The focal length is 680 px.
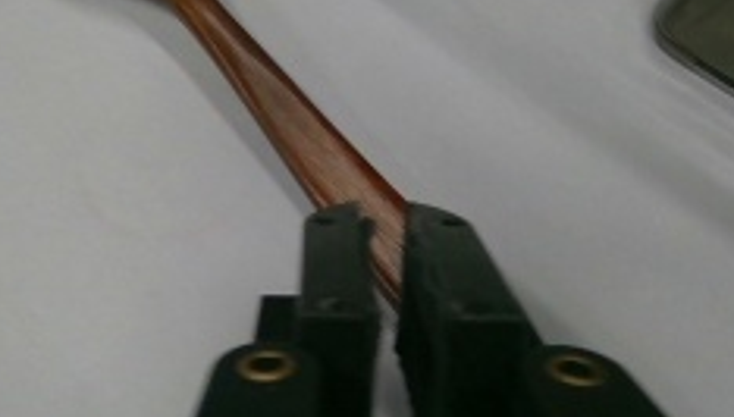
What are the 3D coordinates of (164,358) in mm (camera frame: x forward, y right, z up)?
(118, -36, -27)

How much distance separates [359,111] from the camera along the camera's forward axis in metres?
0.14

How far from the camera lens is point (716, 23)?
0.459ft

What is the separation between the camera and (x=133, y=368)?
118 millimetres

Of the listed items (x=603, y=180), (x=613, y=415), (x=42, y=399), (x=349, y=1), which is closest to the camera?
(x=613, y=415)

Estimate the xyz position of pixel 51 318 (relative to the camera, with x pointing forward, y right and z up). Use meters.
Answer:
(0.122, -0.058, -0.020)

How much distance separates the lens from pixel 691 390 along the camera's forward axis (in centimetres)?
11.7

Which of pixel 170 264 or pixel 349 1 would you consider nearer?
pixel 170 264

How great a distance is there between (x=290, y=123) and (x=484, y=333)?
0.230 ft

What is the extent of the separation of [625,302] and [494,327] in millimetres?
60

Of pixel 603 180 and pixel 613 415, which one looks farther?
pixel 603 180

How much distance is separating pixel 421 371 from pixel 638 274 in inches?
2.44

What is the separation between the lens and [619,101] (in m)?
0.14

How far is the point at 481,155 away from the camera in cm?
13.8

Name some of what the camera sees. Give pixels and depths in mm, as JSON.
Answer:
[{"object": "spoon", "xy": [199, 20], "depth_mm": 148}]

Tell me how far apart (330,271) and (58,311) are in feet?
0.22

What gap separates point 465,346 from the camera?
0.239ft

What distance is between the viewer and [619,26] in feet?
0.50
